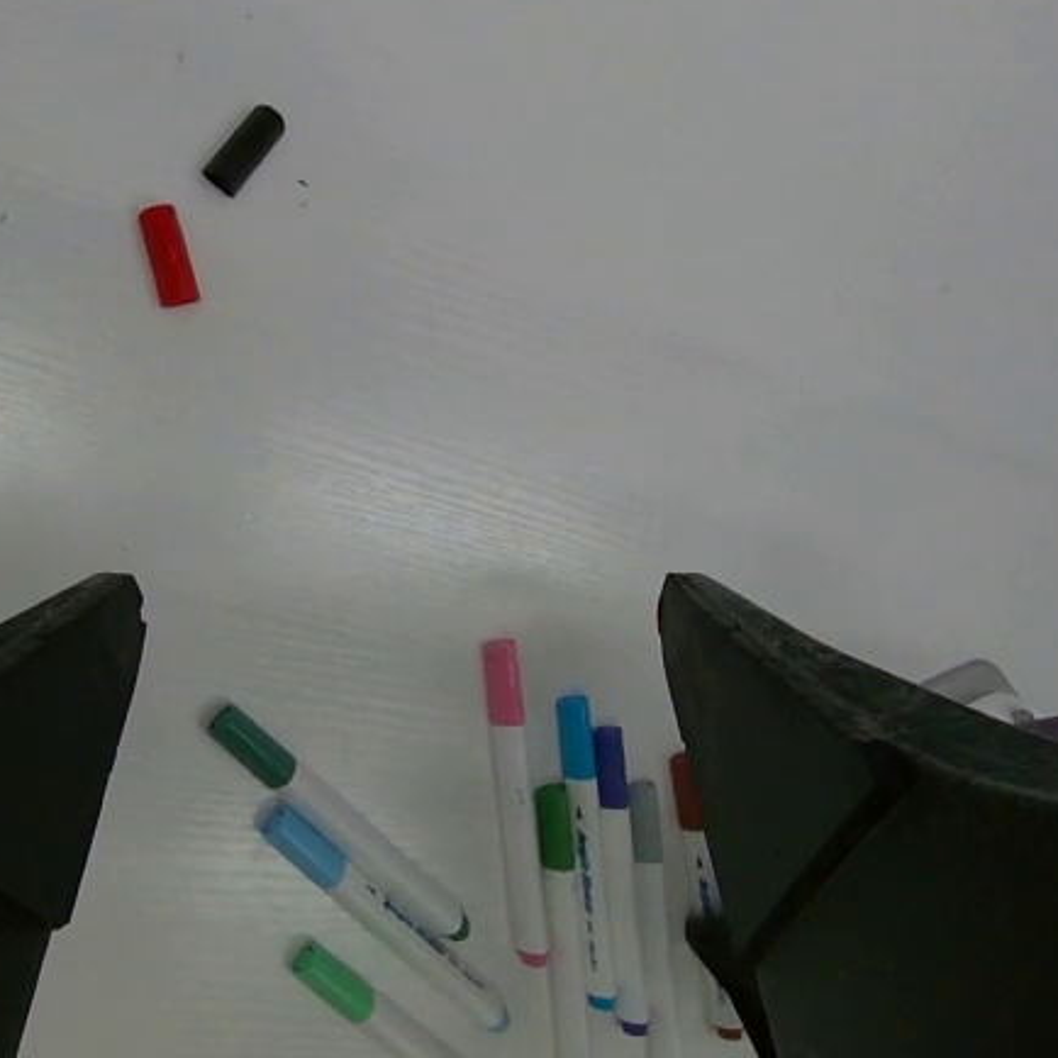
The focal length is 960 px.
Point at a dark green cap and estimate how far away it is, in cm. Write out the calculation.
Pixel: (252, 747)
Edge pixels: (216, 714), (289, 778)
Apparent size = √((289 − 216)² + (778 − 714)²) = 97 px
Physical size ≈ 3.2 cm
Depth = focal length × physical size ÷ apparent size = 960 × 3.2 ÷ 97 = 31.7 cm
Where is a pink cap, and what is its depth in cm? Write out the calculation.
Pixel: (503, 669)
Edge pixels: (499, 639), (507, 724)
Apparent size = √((507 − 499)² + (724 − 639)²) = 85 px
Physical size ≈ 3.1 cm
Depth = focal length × physical size ÷ apparent size = 960 × 3.1 ÷ 85 = 35.0 cm
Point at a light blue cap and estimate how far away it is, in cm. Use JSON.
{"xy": [291, 832], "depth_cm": 31.1}
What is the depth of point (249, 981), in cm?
31.1
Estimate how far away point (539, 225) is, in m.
0.360
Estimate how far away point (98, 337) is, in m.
0.293
